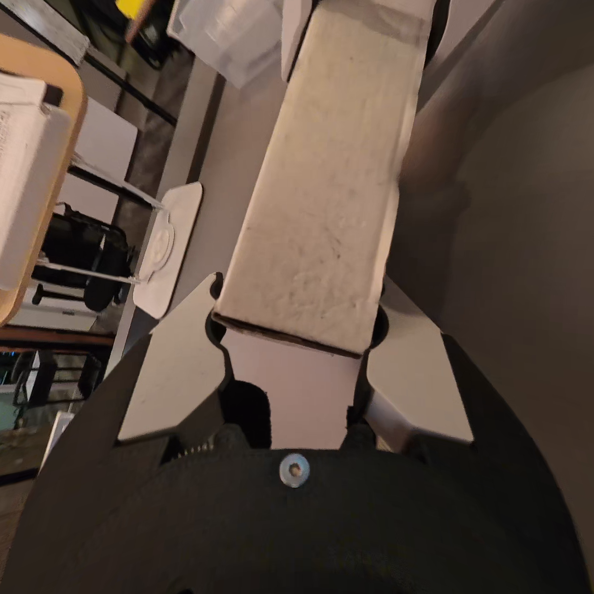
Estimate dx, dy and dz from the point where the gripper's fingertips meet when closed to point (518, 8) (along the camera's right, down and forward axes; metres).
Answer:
(0.140, -0.167, 0.006)

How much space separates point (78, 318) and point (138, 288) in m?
3.769

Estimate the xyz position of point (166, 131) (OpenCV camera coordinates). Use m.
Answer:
(-1.669, -2.112, 3.189)

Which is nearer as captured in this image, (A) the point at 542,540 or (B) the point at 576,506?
(A) the point at 542,540

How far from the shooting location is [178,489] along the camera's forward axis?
1.83 inches

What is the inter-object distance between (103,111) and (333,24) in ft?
16.875

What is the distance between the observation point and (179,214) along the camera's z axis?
1.387ft

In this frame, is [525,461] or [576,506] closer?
[525,461]

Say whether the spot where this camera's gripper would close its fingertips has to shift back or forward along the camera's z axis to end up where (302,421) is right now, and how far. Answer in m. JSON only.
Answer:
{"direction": "forward", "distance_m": 0.042}

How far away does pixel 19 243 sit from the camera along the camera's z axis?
0.282 m

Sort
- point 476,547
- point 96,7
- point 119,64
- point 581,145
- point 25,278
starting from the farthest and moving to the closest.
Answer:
point 119,64 > point 96,7 > point 25,278 > point 581,145 > point 476,547

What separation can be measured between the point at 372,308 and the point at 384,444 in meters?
0.041

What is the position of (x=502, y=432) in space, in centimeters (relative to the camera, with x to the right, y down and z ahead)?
(4.9, 3.2, 5.9)

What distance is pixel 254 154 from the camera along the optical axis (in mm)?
319

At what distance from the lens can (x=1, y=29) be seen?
3285mm

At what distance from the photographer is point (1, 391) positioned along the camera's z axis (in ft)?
9.127

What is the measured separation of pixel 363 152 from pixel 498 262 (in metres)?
0.103

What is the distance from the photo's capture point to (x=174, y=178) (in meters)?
0.486

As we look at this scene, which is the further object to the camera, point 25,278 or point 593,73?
point 25,278

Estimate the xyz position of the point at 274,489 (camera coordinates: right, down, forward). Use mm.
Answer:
(-4, 36, 47)

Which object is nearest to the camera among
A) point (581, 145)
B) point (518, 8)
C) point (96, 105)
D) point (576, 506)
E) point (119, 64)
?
point (576, 506)

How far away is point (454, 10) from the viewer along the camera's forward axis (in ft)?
0.333

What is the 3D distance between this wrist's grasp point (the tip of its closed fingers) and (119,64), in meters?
6.991

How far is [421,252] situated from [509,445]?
130 mm

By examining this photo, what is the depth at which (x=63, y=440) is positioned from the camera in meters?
0.058

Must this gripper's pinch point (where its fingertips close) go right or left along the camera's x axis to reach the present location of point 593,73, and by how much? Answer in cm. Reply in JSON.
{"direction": "right", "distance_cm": 15.3}

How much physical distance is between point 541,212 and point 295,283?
14.3 centimetres
